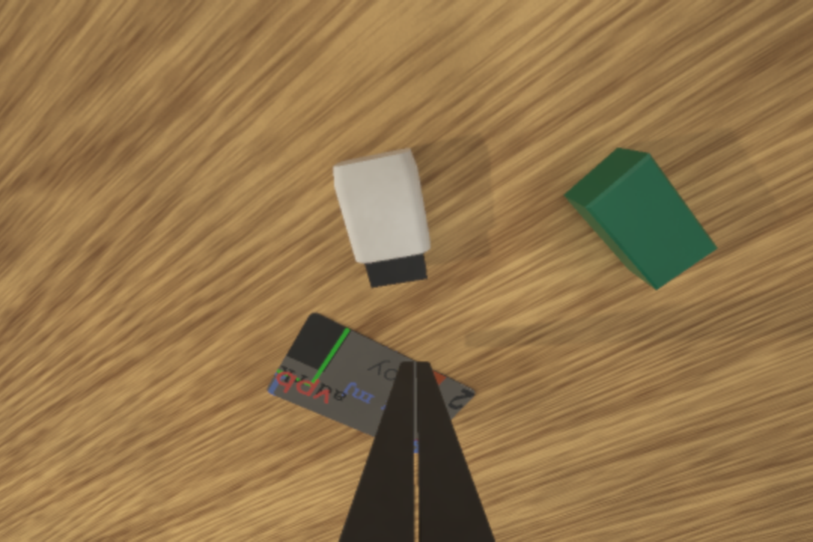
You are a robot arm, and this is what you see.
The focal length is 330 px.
- fingertip-to-plug seen at (384, 216) lateral offset: 1.0cm left
- L/R of the card seen at (350, 377) w.r.t. gripper: left
- the block seen at (640, 217) sideways correction: 6.8cm right
- the block seen at (640, 217) z-depth: 9.9cm
